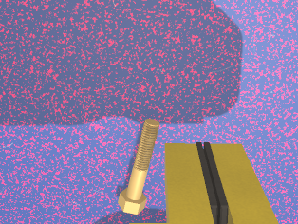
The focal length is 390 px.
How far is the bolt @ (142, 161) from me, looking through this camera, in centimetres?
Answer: 19.8
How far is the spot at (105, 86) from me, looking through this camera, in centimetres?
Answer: 19.4
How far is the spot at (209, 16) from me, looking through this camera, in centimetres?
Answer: 17.9
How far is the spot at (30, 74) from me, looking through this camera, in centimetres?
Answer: 19.2
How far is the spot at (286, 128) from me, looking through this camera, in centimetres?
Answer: 20.1
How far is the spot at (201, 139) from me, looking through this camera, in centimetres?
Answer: 20.4
